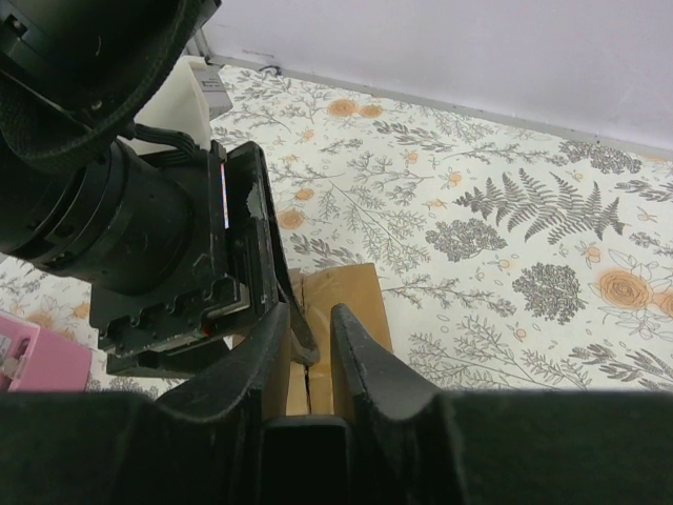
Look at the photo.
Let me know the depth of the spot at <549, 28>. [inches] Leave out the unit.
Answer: 19.0
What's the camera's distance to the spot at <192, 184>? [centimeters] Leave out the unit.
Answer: 20.4
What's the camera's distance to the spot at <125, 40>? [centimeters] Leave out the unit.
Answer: 12.2
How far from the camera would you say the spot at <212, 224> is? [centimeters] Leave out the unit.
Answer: 19.2
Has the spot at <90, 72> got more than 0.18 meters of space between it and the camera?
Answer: No
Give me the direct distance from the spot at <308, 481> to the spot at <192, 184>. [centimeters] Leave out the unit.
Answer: 15.7
